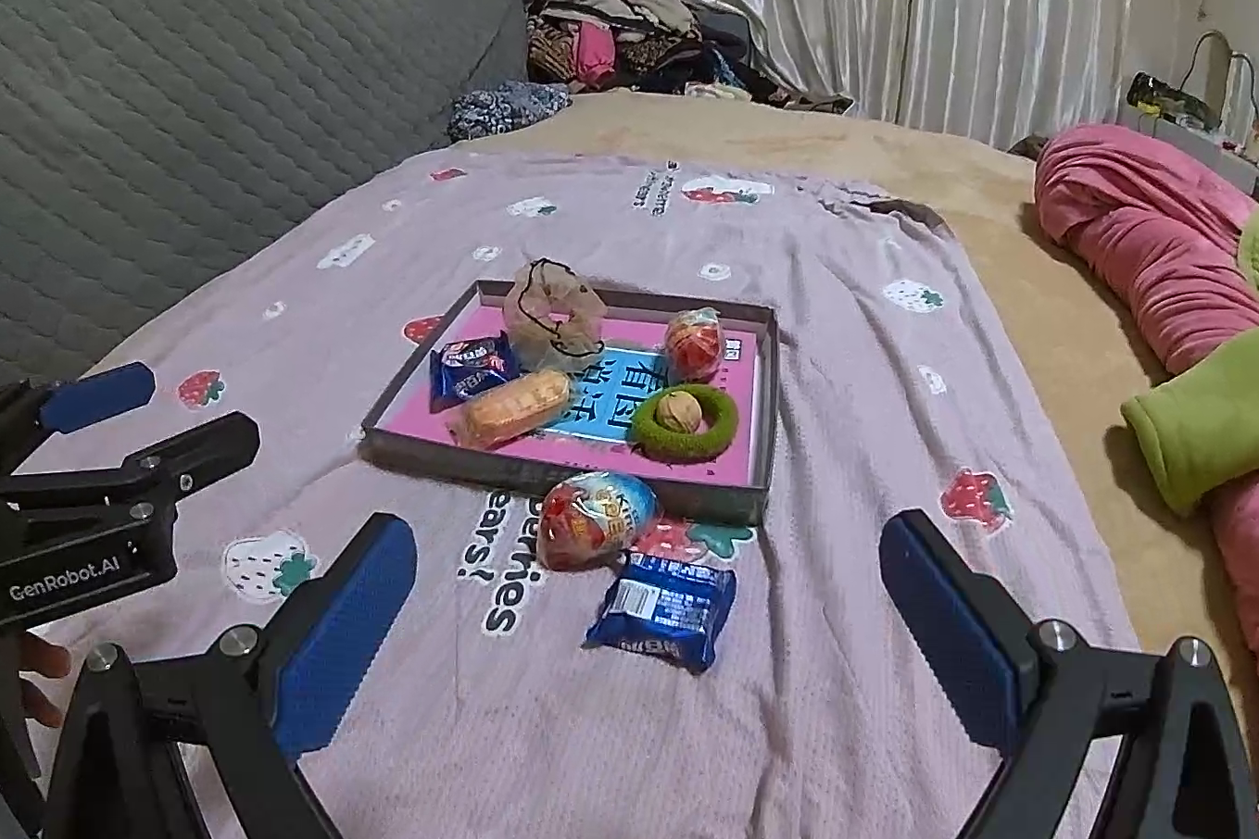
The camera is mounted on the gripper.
Between the strawberry-print bedspread at 843,679 and the blue packet at 470,370, the lens is nearest to the strawberry-print bedspread.
In reality, the egg-shaped foil treat at 598,519 is 6.9 centimeters wide.
The distance from the camera to the egg-shaped foil treat at 598,519 is 32.0 centimeters.
